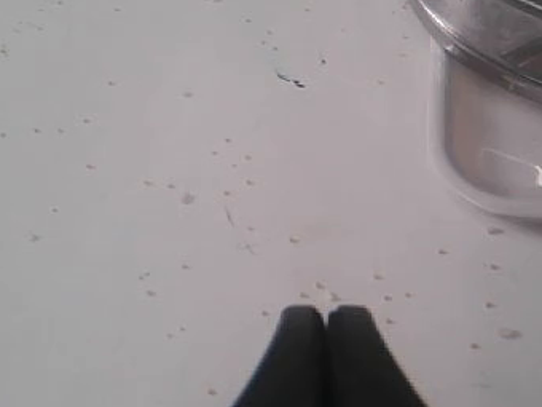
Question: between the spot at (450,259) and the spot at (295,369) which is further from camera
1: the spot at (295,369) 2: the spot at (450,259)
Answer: 2

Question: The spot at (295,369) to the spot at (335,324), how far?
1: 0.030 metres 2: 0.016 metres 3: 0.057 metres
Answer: 2

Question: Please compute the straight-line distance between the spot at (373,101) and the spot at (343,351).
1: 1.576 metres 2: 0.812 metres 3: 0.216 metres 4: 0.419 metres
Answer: 3

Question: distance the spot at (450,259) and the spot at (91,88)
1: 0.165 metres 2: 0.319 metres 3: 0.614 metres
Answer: 1

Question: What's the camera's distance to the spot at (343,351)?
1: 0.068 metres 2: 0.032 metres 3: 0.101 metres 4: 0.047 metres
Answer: 3

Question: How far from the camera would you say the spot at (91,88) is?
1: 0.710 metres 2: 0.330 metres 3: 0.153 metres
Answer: 2

